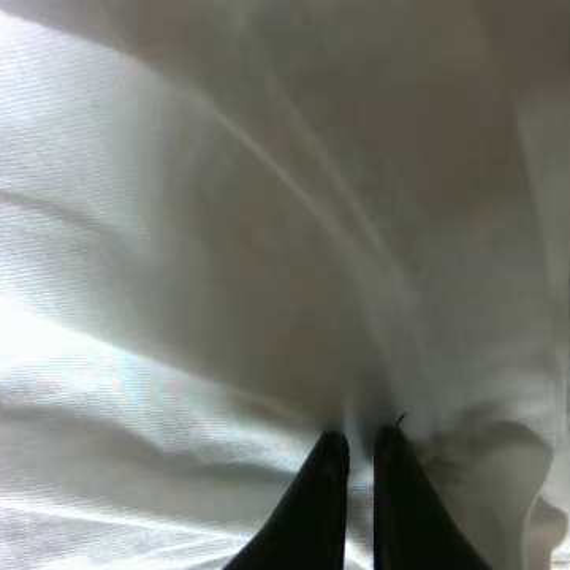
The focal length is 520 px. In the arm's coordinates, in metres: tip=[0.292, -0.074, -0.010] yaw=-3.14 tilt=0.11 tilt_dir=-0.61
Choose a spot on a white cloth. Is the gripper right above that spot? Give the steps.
White cloth: pixel (195, 262)
Going straight down, the gripper lands at: (361, 461)
Gap right in the image: about -0.028 m
Gap up in the image: about 0.039 m
Image right, in the arm's axes = (cos(yaw), sin(yaw)) = (cos(-3.14), sin(-3.14)) = (-1.000, -0.002)
Image up, in the arm's axes = (-sin(yaw), cos(yaw)) = (0.002, -1.000)
Move = gap right * image right + gap up * image up = -0.028 * (-1.000, -0.002) + 0.039 * (0.002, -1.000) = (0.028, -0.039) m
Goal = tip + move = (0.292, -0.074) + (0.028, -0.039) = (0.320, -0.113) m
Length of the move = sqrt(0.028^2 + (-0.039)^2) = 0.048 m
Lined up (within 0.02 m)? 0.048 >= 0.02, so no
